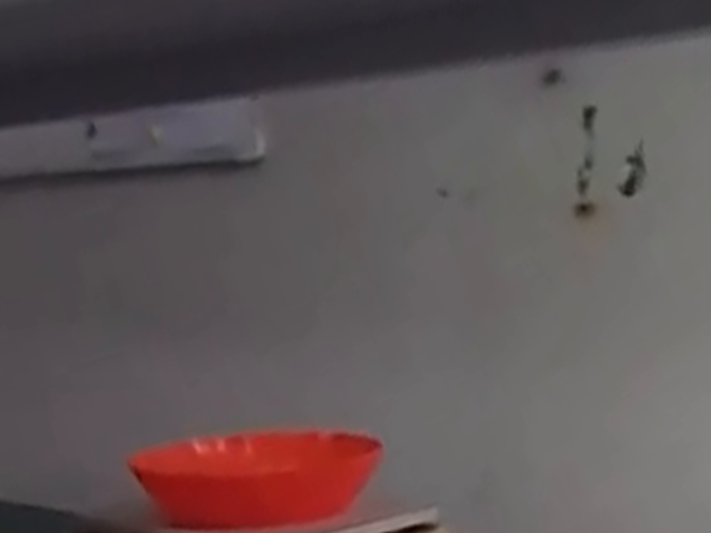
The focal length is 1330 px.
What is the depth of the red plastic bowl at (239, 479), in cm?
117.1
